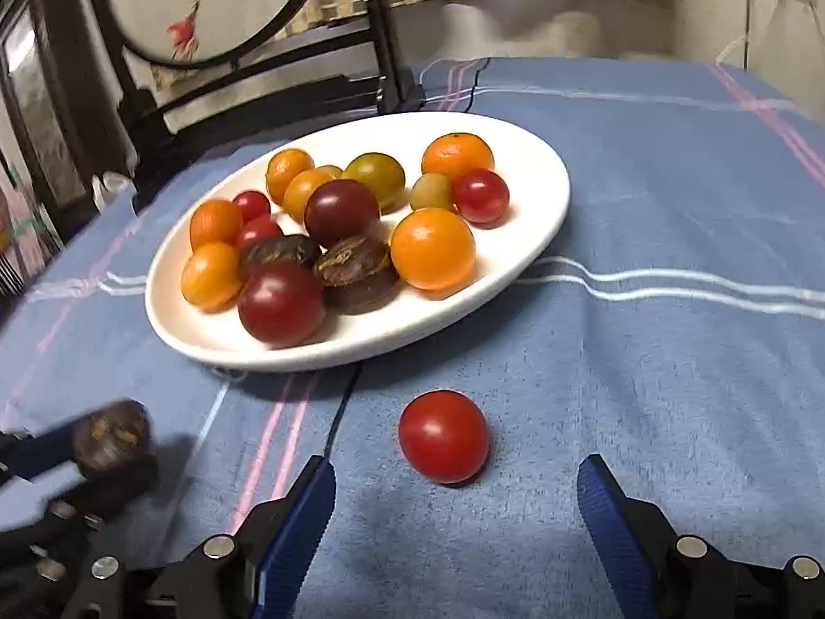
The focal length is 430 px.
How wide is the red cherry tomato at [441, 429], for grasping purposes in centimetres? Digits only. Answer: 3.0
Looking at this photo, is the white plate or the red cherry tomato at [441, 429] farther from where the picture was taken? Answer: white plate
